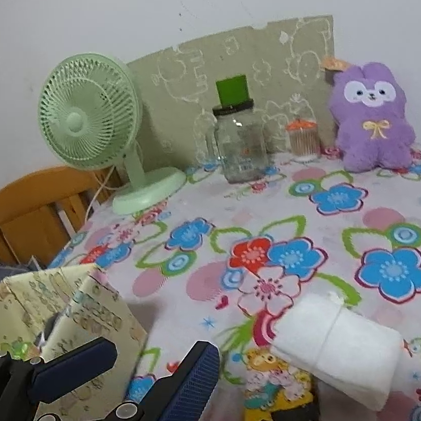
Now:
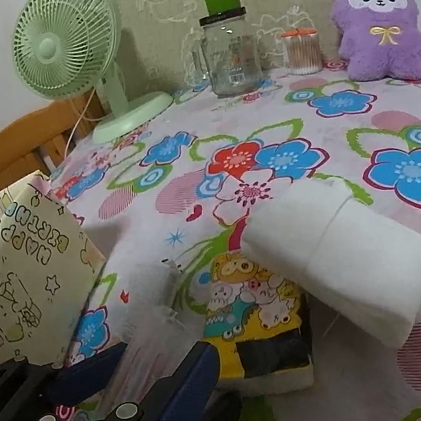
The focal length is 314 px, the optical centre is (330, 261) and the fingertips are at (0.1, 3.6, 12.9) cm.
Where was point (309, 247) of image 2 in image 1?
[317, 349]
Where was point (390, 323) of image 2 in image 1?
[372, 395]
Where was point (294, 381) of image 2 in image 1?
out of view
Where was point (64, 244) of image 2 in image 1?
[118, 324]
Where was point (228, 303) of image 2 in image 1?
[261, 386]
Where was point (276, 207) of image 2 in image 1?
[292, 319]
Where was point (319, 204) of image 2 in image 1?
[322, 315]
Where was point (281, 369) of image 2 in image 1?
out of view
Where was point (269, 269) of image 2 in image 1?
[287, 361]
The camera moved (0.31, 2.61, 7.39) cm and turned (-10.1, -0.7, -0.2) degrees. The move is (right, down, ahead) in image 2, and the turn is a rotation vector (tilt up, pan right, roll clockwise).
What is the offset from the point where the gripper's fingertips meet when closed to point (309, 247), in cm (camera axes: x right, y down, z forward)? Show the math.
Match in image 1: (317, 349)
Lens distortion: small
Corrected for the turn = (317, 349) rotated by (10.1, 0.7, 0.2) degrees = (321, 291)
Disparity in y = 291 - 247 = 44 px
Pixels from centre = 291 - 261 = 30 px
Depth = (focal length * move down - pixels from centre * move ahead) / disparity = (314 * 2.61 - 30 * 7.39) / 44 = (819.54 - 221.7) / 44 = 597.84 / 44 = 13.6 cm
Right of the camera = (x - centre x) * depth / focal length = (309 - 330) * 13.6 / 314 = -0.9 cm
Down from the camera = (y - centre y) * depth / focal length = (247 - 261) * 13.6 / 314 = -0.6 cm
From the fingertips = (right, down, depth) - fingertips = (-0.9, -0.6, 13.6) - (0.1, 3.6, 12.9) = (-1.0, -4.2, 0.7) cm
Would the fingertips close on that exact spot? no
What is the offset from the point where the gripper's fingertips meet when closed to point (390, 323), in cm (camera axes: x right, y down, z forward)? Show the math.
Match in image 1: (372, 395)
Lens distortion: too large to triangulate
Estimated depth ~ 12.9 cm
Right of the camera = (x - centre x) * depth / focal length = (390 - 330) * 12.9 / 314 = 2.5 cm
Down from the camera = (y - centre y) * depth / focal length = (323 - 261) * 12.9 / 314 = 2.5 cm
From the fingertips = (right, down, depth) - fingertips = (2.5, 2.5, 12.9) - (0.1, 3.6, 12.9) = (2.4, -1.1, 0.0) cm
Would the fingertips close on that exact spot? maybe
